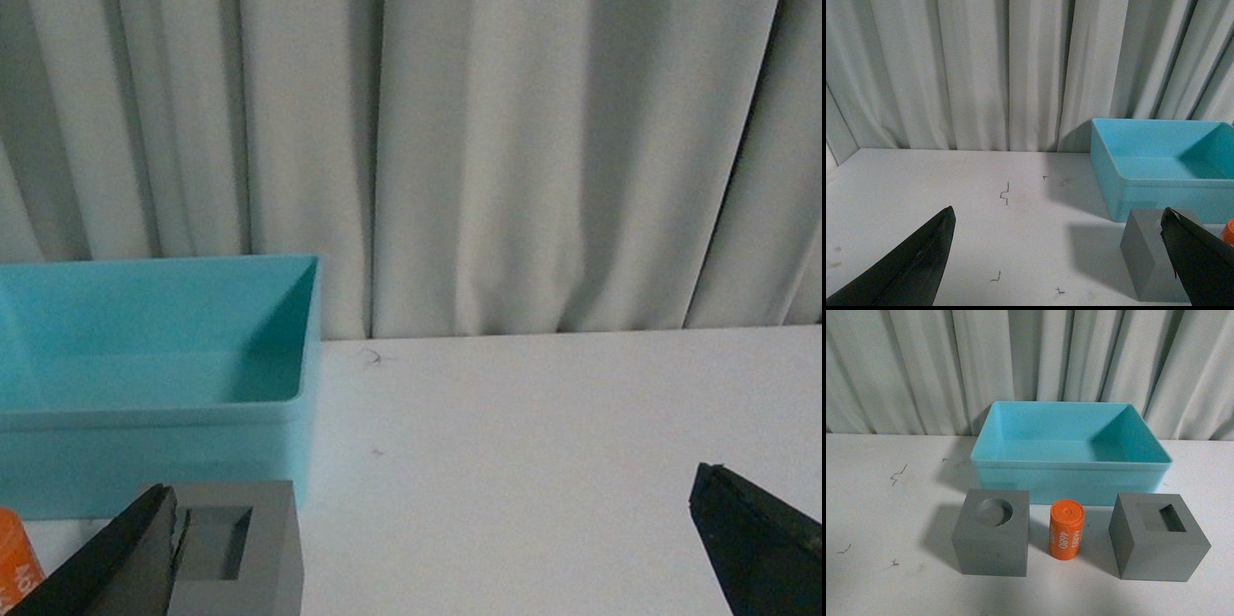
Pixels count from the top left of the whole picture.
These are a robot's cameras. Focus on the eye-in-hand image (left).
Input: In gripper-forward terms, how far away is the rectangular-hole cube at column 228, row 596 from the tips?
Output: Approx. 12.3 centimeters
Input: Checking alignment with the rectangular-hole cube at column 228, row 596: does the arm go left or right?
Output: Left
